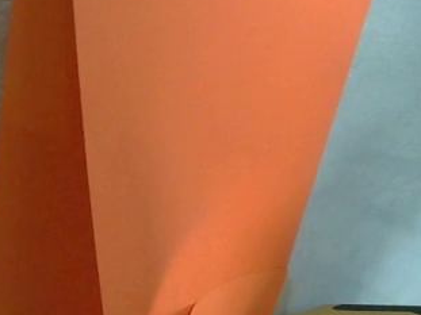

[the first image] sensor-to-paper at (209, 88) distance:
11 cm.
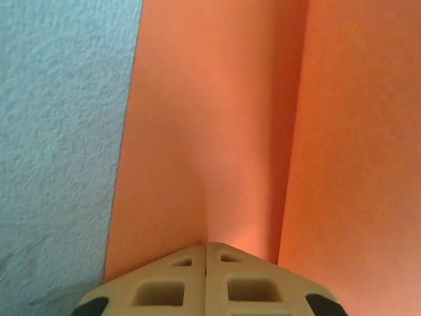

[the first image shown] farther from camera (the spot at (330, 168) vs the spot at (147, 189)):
The spot at (330, 168).
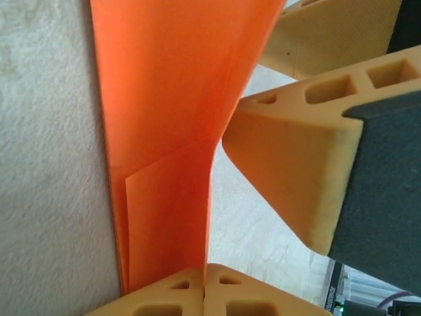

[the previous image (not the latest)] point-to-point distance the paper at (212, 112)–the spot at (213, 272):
4 cm.
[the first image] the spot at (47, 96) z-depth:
8 cm.
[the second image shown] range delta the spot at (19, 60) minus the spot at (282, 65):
-4 cm.
